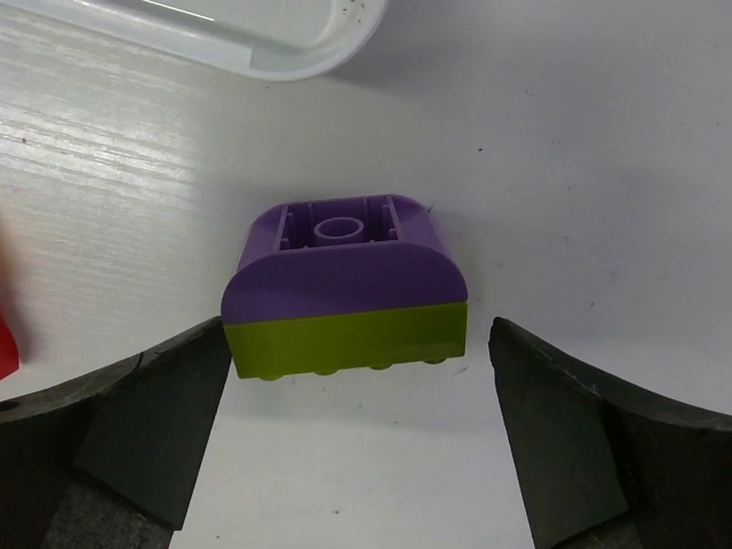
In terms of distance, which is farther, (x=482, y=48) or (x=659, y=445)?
(x=482, y=48)

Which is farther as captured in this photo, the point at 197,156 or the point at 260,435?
the point at 260,435

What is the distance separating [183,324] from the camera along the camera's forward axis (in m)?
0.151

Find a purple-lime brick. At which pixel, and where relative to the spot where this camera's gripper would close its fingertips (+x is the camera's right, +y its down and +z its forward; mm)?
(343,299), offset (-3, -12, -36)

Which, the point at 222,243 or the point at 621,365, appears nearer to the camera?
the point at 222,243

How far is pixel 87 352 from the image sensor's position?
0.154 m

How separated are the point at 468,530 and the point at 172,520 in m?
0.172

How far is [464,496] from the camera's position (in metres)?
0.215

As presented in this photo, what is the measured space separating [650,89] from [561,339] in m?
0.089

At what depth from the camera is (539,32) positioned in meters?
0.115

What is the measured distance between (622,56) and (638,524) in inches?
4.46

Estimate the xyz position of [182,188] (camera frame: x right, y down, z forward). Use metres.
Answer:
(-0.055, -0.024, 0.128)

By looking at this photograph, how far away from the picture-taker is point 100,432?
8.0 centimetres

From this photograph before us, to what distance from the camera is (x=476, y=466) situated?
20.3cm

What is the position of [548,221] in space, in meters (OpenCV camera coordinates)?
(0.055, -0.016, 0.143)

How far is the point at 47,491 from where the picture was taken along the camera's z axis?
0.223 ft

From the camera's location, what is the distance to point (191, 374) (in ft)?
0.390

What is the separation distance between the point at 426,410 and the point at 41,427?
0.139 m
